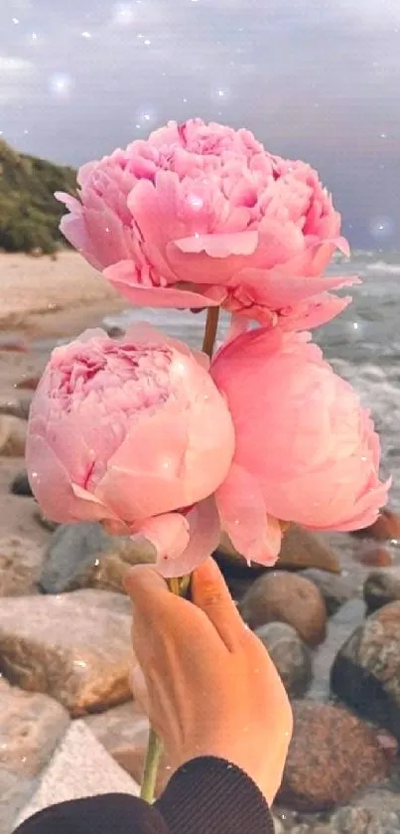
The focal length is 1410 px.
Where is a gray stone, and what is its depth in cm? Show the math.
Pixel: (290, 552)
Edge pixels: (217, 551), (335, 553)
Apparent size = sqrt((335 - 217)**2 + (553 - 551)**2) = 118 px
Actual size ~ 15.1 cm
Distance = focal length * actual size / apparent size = 1410 * 15.1 / 118 = 180.4 cm
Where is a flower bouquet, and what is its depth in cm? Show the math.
Pixel: (205, 403)
Edge pixels: (151, 795), (205, 124)
Apparent size = sqrt((205 - 151)**2 + (795 - 124)**2) = 673 px
Actual size ~ 37.8 cm
Distance = focal length * actual size / apparent size = 1410 * 37.8 / 673 = 79.2 cm
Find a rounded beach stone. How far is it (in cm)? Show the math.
Pixel: (329, 757)
Edge pixels: (301, 810), (352, 715)
Apparent size = sqrt((352 - 301)**2 + (810 - 715)**2) = 108 px
Actual size ~ 11.7 cm
Distance = focal length * actual size / apparent size = 1410 * 11.7 / 108 = 152.8 cm
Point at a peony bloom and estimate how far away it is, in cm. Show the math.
Pixel: (210, 227)
Edge pixels: (59, 194), (353, 280)
Apparent size = sqrt((353 - 59)**2 + (280 - 194)**2) = 306 px
Actual size ~ 17.2 cm
Distance = focal length * actual size / apparent size = 1410 * 17.2 / 306 = 79.3 cm
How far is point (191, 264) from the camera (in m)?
0.782
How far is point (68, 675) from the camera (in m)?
1.533
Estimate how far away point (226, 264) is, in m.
0.782
